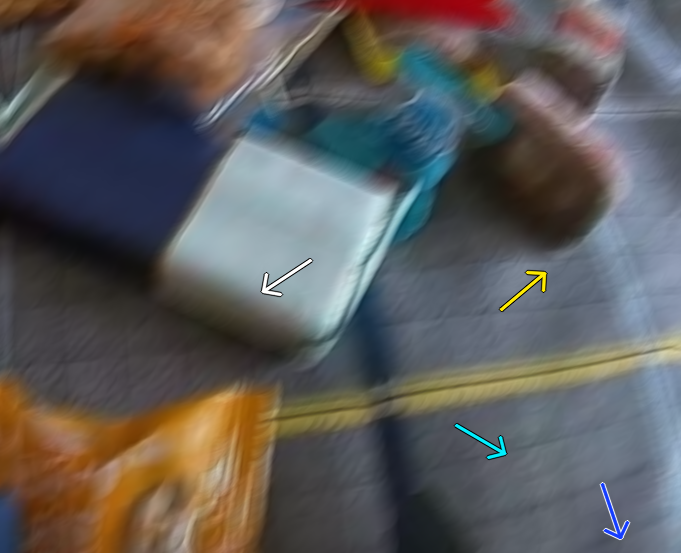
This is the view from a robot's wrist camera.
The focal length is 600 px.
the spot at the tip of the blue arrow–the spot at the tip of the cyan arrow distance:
4.9 cm
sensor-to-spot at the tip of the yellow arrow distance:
19.0 cm
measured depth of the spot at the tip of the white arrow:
14.5 cm
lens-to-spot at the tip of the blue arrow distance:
15.3 cm
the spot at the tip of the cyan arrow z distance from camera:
15.5 cm
